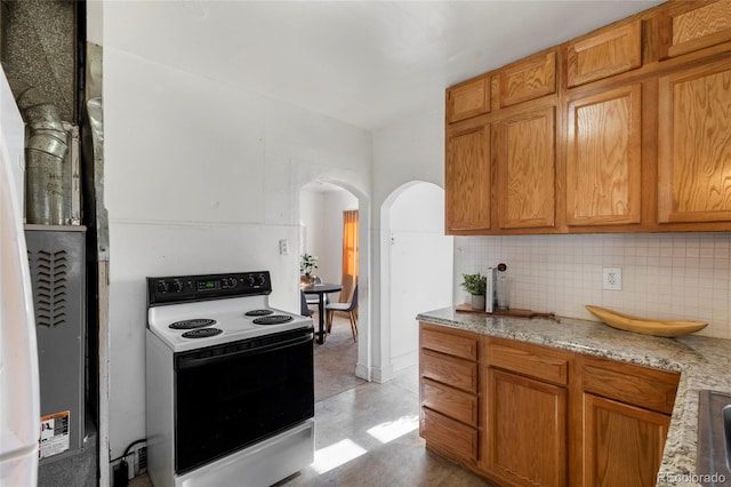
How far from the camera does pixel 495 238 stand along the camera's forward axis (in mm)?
2545

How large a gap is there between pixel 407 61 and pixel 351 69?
1.18 feet

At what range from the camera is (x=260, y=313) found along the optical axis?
2.32 meters

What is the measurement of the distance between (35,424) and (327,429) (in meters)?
2.26

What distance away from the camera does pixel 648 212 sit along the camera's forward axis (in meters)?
1.66

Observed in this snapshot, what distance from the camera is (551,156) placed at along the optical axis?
197cm

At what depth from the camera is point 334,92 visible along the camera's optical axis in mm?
2633

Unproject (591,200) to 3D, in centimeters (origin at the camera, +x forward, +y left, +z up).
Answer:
(183, -117, 22)

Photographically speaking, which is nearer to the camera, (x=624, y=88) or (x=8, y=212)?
(x=8, y=212)

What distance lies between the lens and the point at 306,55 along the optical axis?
210 centimetres

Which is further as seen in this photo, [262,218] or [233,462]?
[262,218]

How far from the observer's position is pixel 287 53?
2078 mm

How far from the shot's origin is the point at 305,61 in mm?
2170

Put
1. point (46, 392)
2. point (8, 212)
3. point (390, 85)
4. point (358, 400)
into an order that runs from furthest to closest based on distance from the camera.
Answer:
point (358, 400) → point (390, 85) → point (46, 392) → point (8, 212)

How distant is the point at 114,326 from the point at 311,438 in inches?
51.6

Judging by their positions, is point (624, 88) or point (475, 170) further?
point (475, 170)

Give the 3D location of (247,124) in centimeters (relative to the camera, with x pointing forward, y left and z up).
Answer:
(261, 87, 88)

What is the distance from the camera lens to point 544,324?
203 cm

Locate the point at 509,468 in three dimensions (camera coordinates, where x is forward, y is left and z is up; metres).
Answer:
(1.88, -0.77, -1.19)

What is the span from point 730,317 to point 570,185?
941mm

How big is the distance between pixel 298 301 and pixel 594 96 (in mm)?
2379

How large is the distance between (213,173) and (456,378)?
2070 mm

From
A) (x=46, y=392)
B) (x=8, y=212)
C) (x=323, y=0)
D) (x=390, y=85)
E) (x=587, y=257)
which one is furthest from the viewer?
(x=390, y=85)
